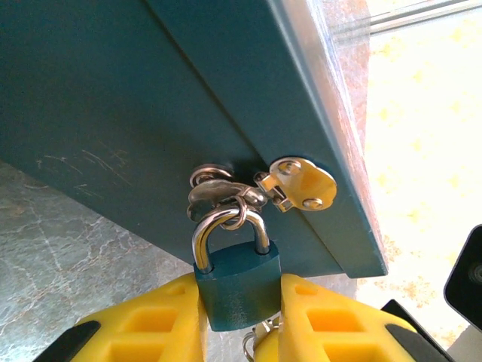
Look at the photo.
1. For a two-finger grasp, how wide is the padlock? Use a full sentence.
A grasp on the padlock requires a jaw opening of about 2 cm.
2. What is the depth value of the padlock? Use a full sentence.
The scene depth at the padlock is 8 cm.
